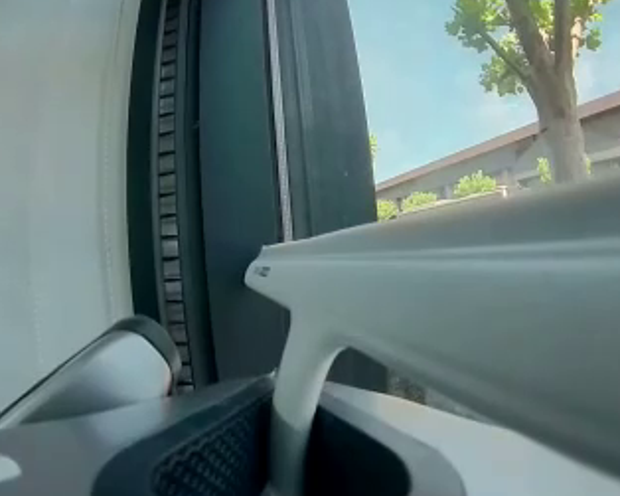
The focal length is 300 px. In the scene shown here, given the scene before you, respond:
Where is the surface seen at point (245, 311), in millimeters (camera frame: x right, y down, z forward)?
(-39, 39, 180)

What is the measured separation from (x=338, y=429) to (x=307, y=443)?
0.63 inches

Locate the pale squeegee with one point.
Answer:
(619, 309)

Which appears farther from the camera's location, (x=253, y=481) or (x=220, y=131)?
(x=220, y=131)

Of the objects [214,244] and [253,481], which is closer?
[253,481]

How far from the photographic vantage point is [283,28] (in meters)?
0.19

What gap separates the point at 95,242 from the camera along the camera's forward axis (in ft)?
0.69

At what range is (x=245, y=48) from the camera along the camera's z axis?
0.19 m

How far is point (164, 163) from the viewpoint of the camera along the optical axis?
7.07 inches

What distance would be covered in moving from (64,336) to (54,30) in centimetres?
28.9

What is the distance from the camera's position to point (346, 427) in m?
0.08

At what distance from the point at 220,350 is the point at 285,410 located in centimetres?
10.3

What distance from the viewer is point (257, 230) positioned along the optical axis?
0.18 metres

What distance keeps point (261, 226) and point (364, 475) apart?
0.14 meters

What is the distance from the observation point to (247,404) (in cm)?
8.4

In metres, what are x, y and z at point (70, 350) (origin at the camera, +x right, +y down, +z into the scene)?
(-0.198, 0.088, 0.200)

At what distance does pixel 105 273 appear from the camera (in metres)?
0.21
